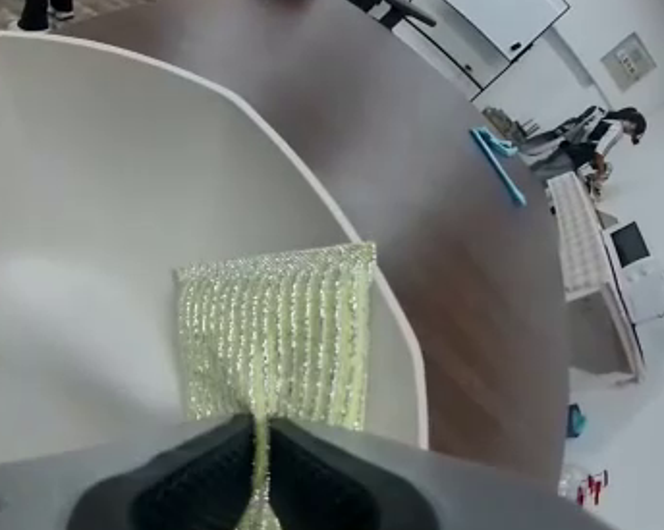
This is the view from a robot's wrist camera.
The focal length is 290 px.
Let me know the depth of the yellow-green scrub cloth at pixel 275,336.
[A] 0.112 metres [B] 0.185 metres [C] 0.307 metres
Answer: A
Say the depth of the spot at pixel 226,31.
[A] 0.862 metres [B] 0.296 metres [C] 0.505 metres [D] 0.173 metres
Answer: B
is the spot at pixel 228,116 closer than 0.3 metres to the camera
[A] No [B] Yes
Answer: B
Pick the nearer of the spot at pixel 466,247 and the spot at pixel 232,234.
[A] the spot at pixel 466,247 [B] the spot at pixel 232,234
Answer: B
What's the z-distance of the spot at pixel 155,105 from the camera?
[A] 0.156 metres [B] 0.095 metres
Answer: B
